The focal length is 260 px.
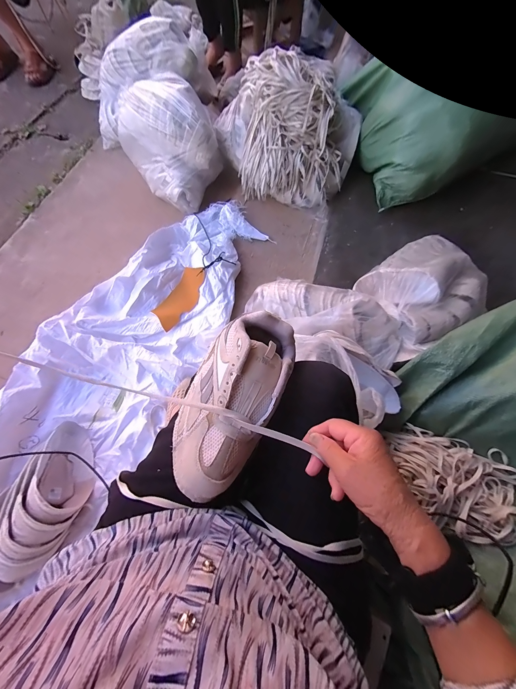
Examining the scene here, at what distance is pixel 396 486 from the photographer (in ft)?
0.779

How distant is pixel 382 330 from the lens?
2.239 feet

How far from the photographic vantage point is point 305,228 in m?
1.041

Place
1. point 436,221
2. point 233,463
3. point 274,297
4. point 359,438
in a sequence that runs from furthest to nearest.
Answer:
point 436,221
point 274,297
point 233,463
point 359,438

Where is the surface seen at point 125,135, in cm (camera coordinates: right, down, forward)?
(-53.7, -84.7, 106.9)

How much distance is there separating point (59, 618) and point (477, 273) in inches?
39.83

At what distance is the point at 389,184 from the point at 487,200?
1.563 feet

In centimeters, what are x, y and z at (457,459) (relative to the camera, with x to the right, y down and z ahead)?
(41.8, 24.0, 55.3)

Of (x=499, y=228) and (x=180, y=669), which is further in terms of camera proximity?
(x=499, y=228)

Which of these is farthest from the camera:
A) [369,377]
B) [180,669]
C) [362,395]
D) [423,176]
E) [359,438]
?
[423,176]

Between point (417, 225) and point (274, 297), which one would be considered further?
point (417, 225)

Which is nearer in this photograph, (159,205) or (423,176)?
(423,176)

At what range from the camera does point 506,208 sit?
1115 millimetres

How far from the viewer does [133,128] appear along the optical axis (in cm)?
101.5

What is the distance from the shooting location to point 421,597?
210 mm

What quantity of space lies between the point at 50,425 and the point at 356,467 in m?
0.841

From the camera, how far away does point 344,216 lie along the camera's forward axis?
1055mm

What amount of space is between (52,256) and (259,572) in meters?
1.243

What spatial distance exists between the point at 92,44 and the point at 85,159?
1118 mm

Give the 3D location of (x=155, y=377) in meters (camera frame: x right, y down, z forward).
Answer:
(-0.306, 0.098, 0.785)

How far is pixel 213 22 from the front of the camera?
1216mm

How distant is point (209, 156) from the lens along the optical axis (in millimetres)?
982

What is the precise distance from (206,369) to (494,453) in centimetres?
65.8
